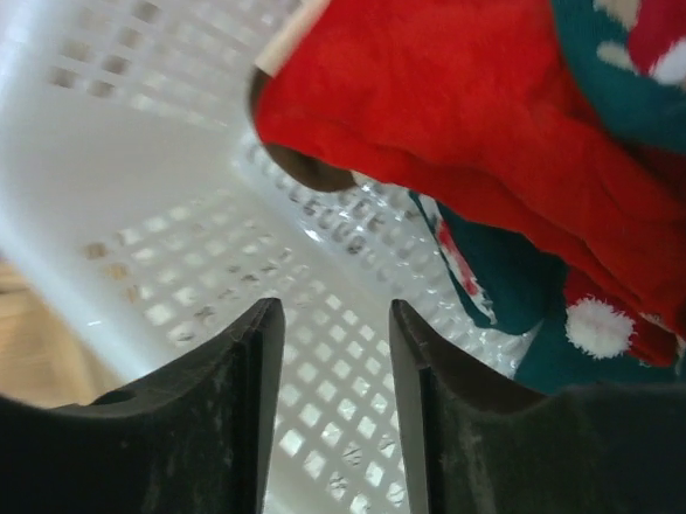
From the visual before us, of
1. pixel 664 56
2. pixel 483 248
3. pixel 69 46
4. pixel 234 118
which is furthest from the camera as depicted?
pixel 234 118

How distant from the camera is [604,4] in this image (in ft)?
0.39

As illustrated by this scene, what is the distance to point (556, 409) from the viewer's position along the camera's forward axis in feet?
0.11

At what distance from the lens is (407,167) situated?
0.496 ft

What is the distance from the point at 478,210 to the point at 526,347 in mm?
91

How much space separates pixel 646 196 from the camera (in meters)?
0.12

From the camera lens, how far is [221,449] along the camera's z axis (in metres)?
0.08

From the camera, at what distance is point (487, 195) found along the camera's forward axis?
13.9cm

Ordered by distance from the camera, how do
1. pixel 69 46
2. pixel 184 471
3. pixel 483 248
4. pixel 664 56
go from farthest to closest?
1. pixel 483 248
2. pixel 69 46
3. pixel 664 56
4. pixel 184 471

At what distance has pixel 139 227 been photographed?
174 mm

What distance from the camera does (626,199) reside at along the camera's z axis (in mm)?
119

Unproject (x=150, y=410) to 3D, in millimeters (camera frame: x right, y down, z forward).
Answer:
(-27, 21, 64)

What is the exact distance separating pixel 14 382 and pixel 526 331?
0.32 meters

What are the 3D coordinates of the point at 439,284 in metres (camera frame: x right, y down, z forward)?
(0.046, 0.013, 0.218)

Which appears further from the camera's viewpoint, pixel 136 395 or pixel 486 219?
pixel 486 219

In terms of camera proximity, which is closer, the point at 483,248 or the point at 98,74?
the point at 98,74

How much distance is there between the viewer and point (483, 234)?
17.6cm

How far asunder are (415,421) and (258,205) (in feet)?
0.53

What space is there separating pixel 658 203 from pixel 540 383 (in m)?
0.10

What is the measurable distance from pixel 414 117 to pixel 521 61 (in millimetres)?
34

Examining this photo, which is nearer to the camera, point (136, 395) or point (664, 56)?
point (136, 395)

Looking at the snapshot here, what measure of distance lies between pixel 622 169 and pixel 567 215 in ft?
0.06

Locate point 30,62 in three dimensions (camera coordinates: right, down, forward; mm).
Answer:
(-91, -57, 133)
